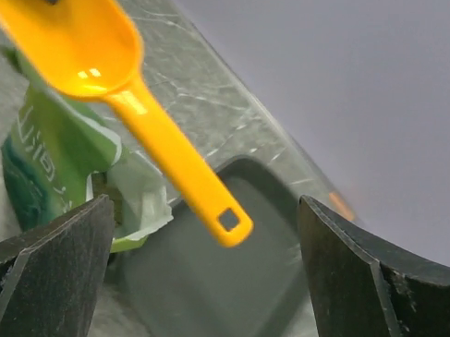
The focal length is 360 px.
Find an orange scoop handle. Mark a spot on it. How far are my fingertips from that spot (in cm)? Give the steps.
Where the fingertips would meet: pixel (204, 204), depth ≈ 14.9 cm
Orange scoop handle: pixel (135, 106), depth ≈ 19.9 cm
Ahead = object depth − fingertip depth = 19.9 − 14.9 = 5.0 cm
Right of the fingertips ≈ -4.0 cm
Down from the fingertips ≈ -4.8 cm
Straight-line distance = √(ahead² + right² + down²) = √(5.0² + (-4.0)² + (-4.8)²) = 8.0 cm
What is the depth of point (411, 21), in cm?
59.7
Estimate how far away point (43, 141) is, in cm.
35.3
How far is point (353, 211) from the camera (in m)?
0.831
